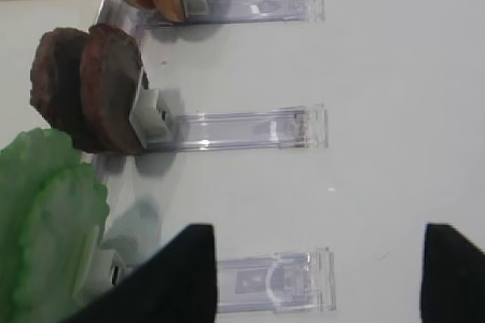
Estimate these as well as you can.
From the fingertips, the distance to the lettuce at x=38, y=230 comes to 7 inches.
